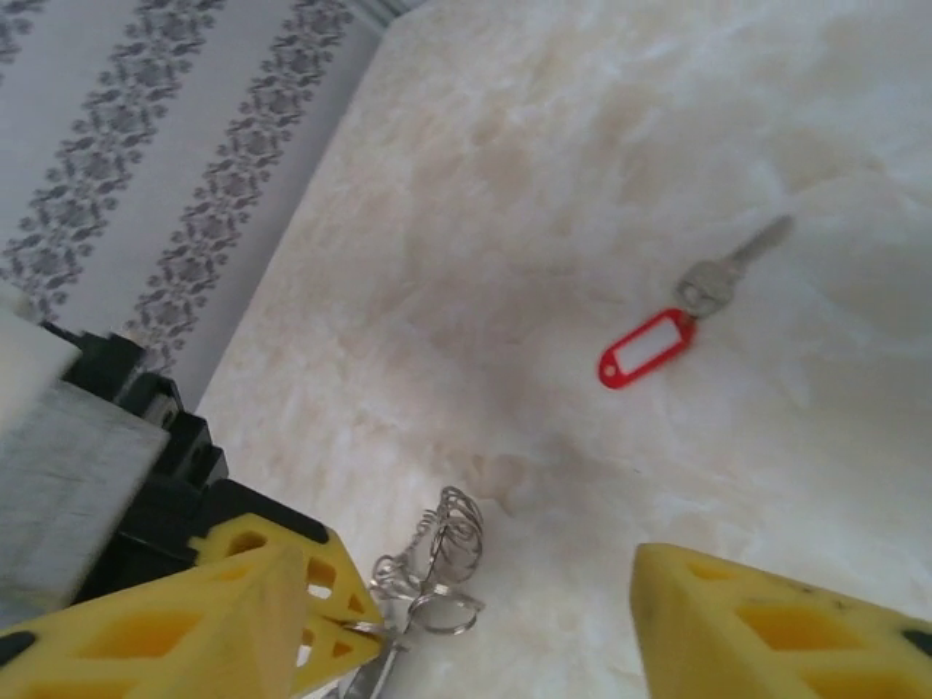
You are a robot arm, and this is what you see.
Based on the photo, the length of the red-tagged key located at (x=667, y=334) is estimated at 5 cm.
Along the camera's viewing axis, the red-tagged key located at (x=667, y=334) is 25 cm out.
